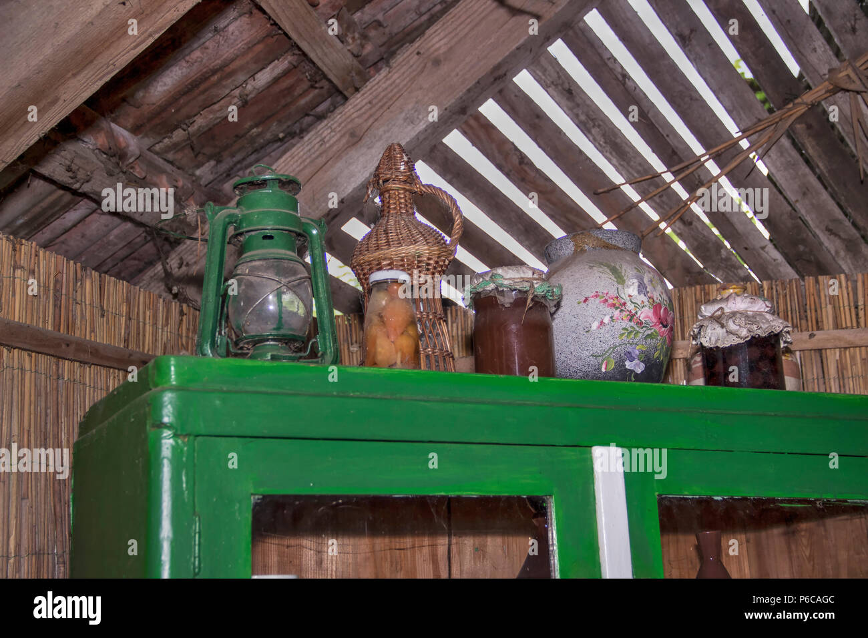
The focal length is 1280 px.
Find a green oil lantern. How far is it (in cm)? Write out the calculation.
Location: (266, 277)
Endpoints: (259, 164), (272, 358)
Span in the image = √((272 − 259)² + (358 − 164)²) = 194 px
True span ≈ 26.1 cm
Distance = focal length × true span ÷ span in the image = 1280 × 26.1 ÷ 194 = 172.2 cm
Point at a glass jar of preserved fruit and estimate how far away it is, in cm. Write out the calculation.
Location: (513, 321)
Endpoints: (506, 266), (519, 375)
Span in the image = √((519 − 506)² + (375 − 266)²) = 110 px
True span ≈ 15.7 cm
Distance = focal length × true span ÷ span in the image = 1280 × 15.7 ÷ 110 = 182.7 cm
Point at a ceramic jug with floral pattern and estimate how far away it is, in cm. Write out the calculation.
Location: (609, 308)
Endpoints: (585, 231), (632, 380)
Span in the image = √((632 − 585)² + (380 − 231)²) = 156 px
True span ≈ 23.2 cm
Distance = focal length × true span ÷ span in the image = 1280 × 23.2 ÷ 156 = 190.4 cm
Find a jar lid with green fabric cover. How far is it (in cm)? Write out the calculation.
Location: (513, 286)
Endpoints: (465, 288), (560, 289)
Span in the image = √((560 − 465)² + (289 − 288)²) = 95 px
True span ≈ 13.8 cm
Distance = focal length × true span ÷ span in the image = 1280 × 13.8 ÷ 95 = 185.9 cm
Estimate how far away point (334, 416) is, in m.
1.54
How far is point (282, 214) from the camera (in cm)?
175.0
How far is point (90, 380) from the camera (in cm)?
236.3
